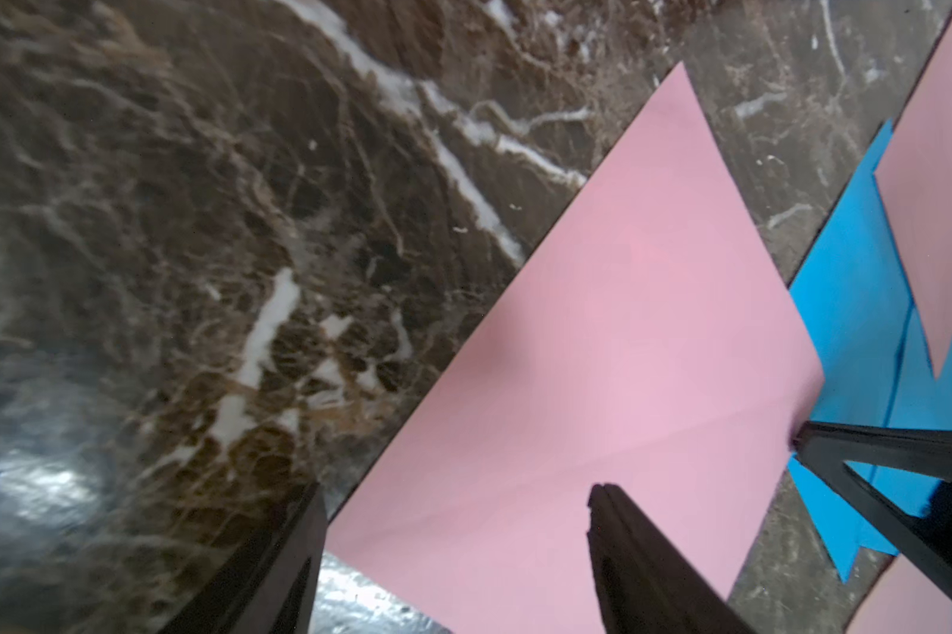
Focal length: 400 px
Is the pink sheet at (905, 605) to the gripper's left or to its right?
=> right
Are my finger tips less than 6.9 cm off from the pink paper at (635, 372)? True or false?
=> false
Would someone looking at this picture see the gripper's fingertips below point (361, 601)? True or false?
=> false
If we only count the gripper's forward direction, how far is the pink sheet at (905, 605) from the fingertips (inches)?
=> 3.8 in
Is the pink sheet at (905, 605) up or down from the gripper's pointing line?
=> down
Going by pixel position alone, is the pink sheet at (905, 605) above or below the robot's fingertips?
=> below
